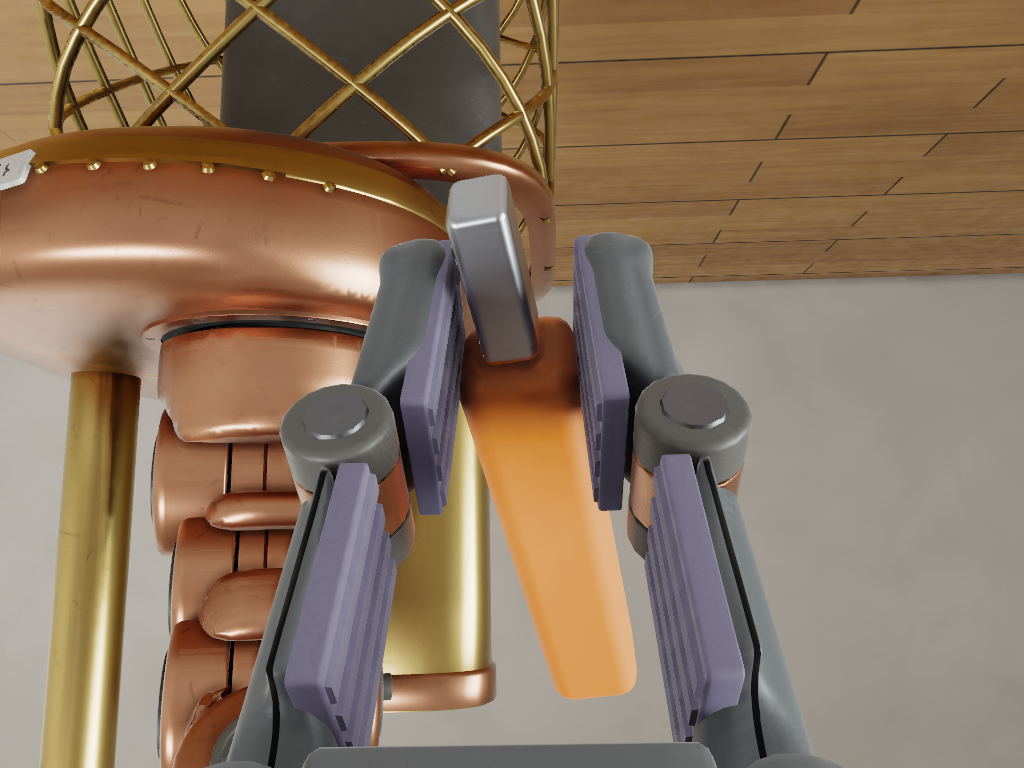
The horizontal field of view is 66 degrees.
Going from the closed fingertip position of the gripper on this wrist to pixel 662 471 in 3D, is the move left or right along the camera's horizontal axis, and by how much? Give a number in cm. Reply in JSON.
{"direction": "right", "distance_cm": 1.7}

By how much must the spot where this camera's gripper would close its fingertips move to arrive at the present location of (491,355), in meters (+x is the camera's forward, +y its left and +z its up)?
(0.000, 0.004, -0.002)

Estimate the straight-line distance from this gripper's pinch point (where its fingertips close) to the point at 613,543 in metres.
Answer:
0.063

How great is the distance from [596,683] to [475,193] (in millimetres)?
130

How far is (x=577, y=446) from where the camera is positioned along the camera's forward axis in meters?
0.144

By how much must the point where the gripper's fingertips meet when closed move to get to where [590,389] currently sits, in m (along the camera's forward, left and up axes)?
(-0.017, -0.011, -0.008)

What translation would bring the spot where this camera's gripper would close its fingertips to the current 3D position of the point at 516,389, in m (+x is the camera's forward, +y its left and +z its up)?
(0.000, 0.000, -0.008)

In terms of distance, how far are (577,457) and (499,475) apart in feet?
0.050

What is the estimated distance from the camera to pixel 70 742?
1.893 ft

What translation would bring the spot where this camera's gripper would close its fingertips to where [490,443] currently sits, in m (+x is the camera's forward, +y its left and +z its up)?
(0.007, 0.005, -0.018)

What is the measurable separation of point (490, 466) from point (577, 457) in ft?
0.053

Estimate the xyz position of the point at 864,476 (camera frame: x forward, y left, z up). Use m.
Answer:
(3.135, -1.400, -0.367)

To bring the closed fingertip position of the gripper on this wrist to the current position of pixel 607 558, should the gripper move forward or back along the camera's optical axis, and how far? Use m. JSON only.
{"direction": "forward", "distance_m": 0.031}

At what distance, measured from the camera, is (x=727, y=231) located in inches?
107.31

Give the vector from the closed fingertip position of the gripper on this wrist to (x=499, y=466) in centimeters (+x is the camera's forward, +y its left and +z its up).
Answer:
(1.1, 0.3, -2.3)

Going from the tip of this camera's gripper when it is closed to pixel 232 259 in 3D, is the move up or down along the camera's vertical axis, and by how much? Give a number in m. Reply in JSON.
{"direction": "up", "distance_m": 0.059}

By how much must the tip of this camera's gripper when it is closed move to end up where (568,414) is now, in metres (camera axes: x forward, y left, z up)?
(0.003, -0.009, -0.013)

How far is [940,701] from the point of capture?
297.9cm

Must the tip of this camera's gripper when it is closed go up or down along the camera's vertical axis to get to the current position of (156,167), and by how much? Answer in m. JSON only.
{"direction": "up", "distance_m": 0.106}

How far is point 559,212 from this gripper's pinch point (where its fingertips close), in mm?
2463
